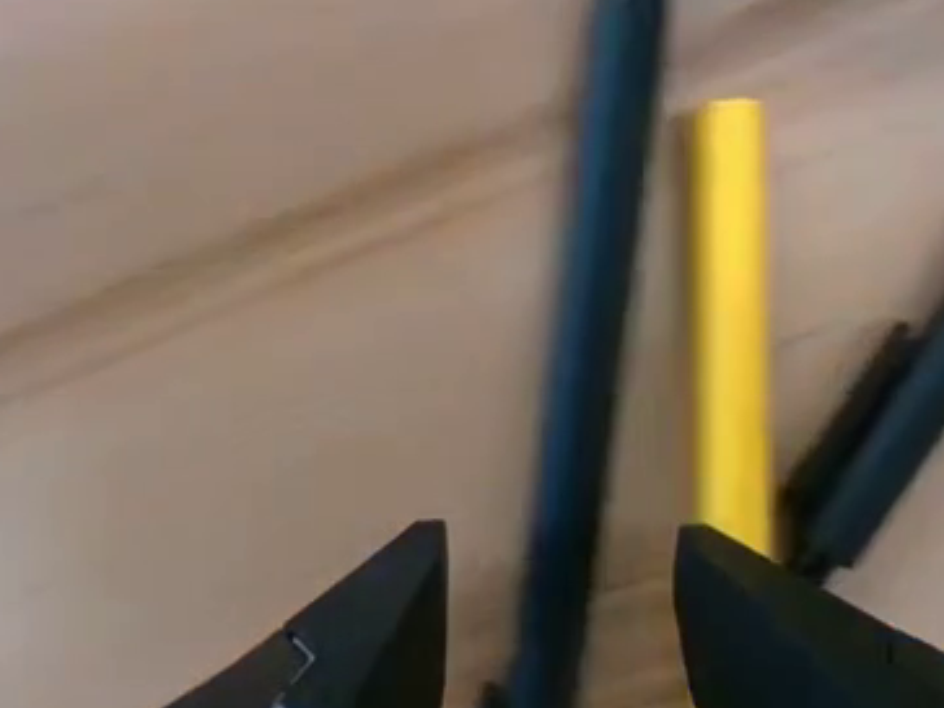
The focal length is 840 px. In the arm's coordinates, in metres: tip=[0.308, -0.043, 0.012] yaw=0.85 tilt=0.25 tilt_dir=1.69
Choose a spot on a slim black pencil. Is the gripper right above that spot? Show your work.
Slim black pencil: at (590, 328)
Going straight down, the gripper lands at: (530, 516)
Error right in the image ≈ 0.008 m
Error up in the image ≈ 0.029 m
Image right, in the arm's axes = (cos(yaw), sin(yaw)) = (cos(0.85), sin(0.85)) = (0.660, 0.751)
Image up, in the arm's axes = (-sin(yaw), cos(yaw)) = (-0.751, 0.660)
Move = error right × image right + error up × image up = 0.008 × (0.660, 0.751) + 0.029 × (-0.751, 0.660) = (-0.016, 0.025) m
New position = tip + move = (0.308, -0.043) + (-0.016, 0.025) = (0.292, -0.018) m
Length of the move = √((-0.016)² + 0.025²) = 0.030 m
Lined up (within 0.02 m)? 0.030 ≥ 0.02, so no
